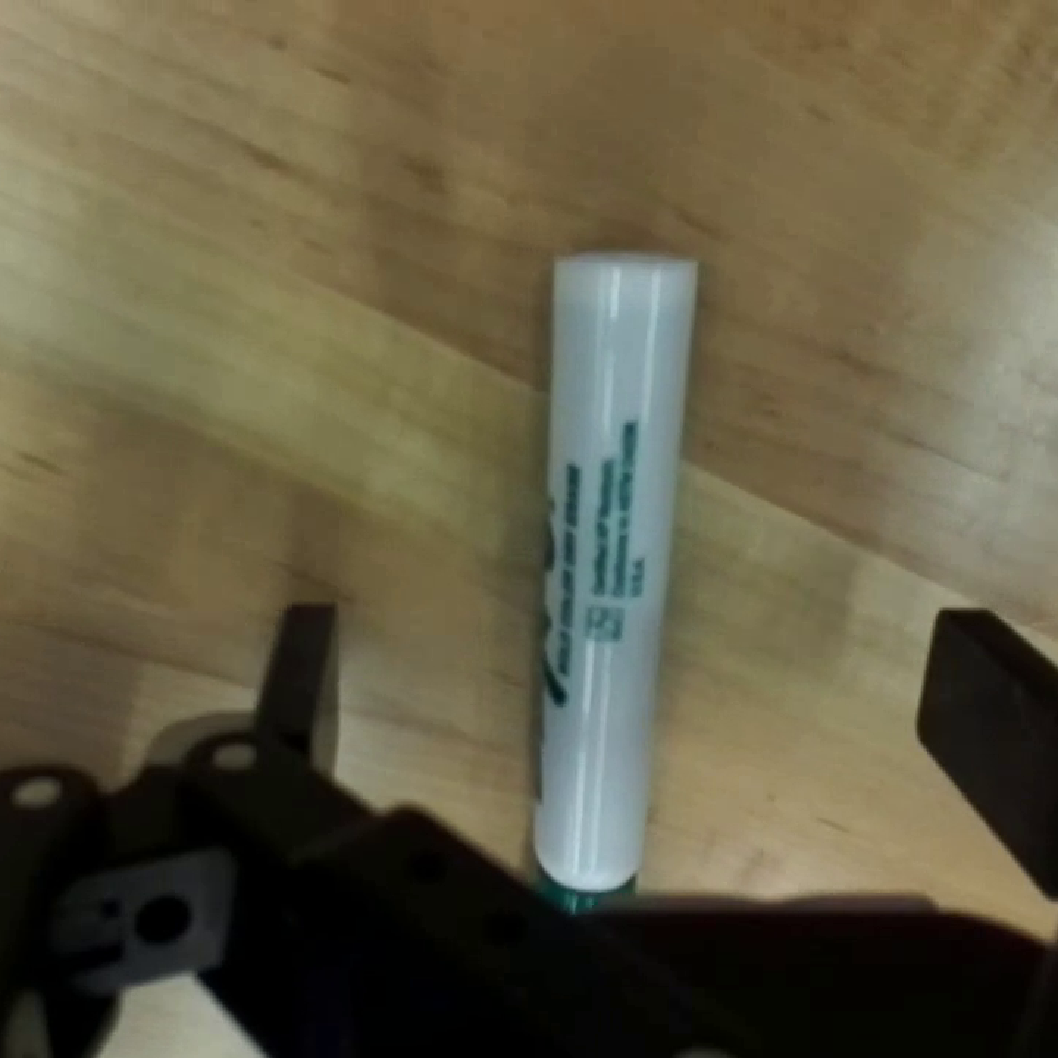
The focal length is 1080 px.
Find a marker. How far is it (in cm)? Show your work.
Pixel: (617, 559)
Opposite edges: (544, 575), (667, 584)
Size in the image = sqrt((667 - 544)^2 + (584 - 575)^2) = 123 px
True size: about 1.7 cm
Distance = focal length * true size / size in the image = 1080 * 1.7 / 123 = 14.9 cm
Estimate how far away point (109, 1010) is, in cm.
11.2
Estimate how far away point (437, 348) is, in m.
0.15
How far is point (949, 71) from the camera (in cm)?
14.8
